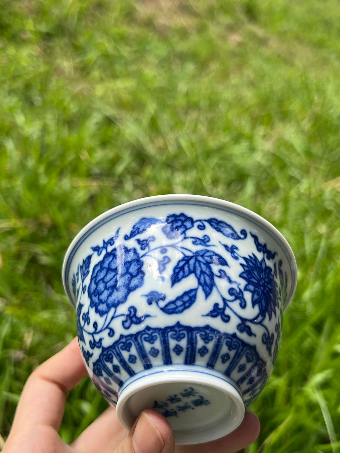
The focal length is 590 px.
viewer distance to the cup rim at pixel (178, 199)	21 cm
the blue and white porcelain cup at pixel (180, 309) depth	20 cm
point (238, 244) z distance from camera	21 cm
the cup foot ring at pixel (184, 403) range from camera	22 cm
